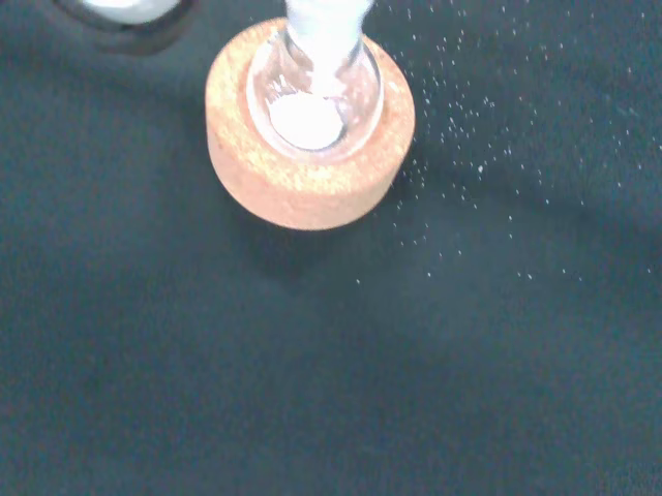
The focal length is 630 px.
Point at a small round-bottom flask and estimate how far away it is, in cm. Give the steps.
Position in the image: (313, 85)
Opposite edges: (247, 81), (381, 81)
Size in pixels = 381 - 247 = 134 px
Actual size ≈ 4.9 cm
Depth = focal length · actual size / size in pixels = 630 · 4.9 / 134 = 23.0 cm
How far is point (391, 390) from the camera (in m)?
0.230
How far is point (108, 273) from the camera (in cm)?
22.8
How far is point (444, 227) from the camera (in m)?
0.260
